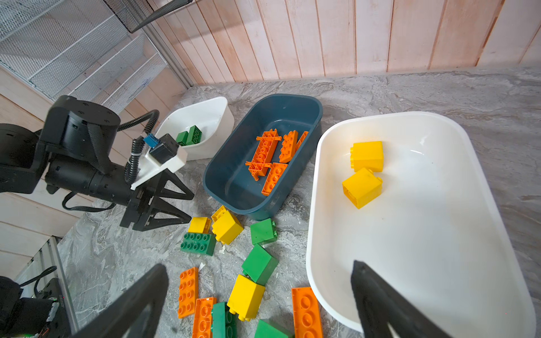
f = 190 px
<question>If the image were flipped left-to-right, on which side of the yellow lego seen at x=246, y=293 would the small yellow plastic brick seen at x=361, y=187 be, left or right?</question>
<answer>left</answer>
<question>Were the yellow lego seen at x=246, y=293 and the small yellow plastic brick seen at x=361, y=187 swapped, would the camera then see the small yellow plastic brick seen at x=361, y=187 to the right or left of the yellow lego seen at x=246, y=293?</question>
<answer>left</answer>
